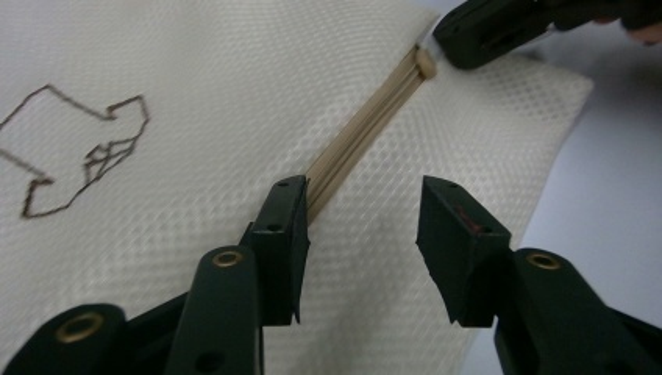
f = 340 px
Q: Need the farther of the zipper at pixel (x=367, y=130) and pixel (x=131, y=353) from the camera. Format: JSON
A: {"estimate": "zipper at pixel (x=367, y=130)"}
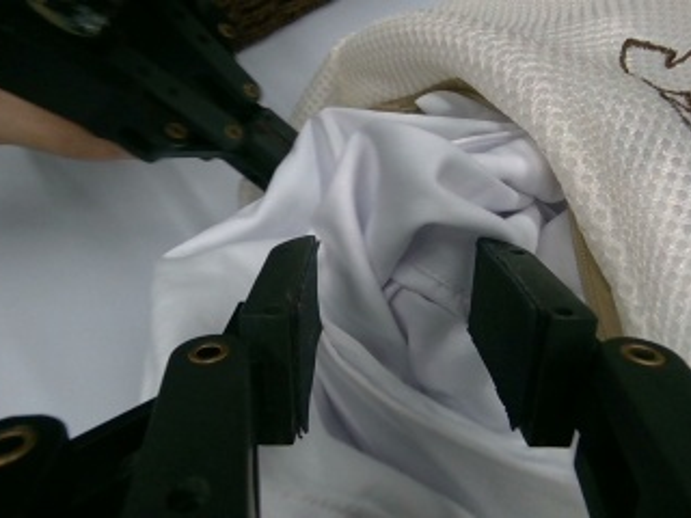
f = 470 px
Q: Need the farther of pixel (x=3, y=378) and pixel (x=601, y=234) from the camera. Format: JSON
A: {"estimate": "pixel (x=3, y=378)"}
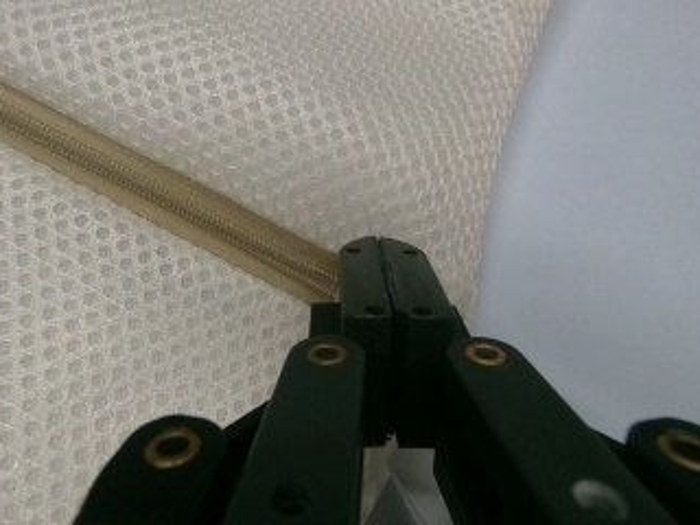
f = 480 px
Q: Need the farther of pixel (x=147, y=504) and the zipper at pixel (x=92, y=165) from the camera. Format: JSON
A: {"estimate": "zipper at pixel (x=92, y=165)"}
